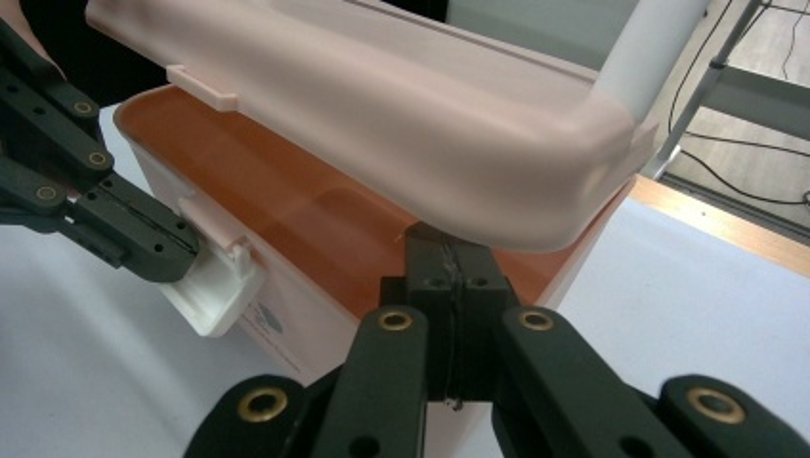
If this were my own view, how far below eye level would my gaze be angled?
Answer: 44°
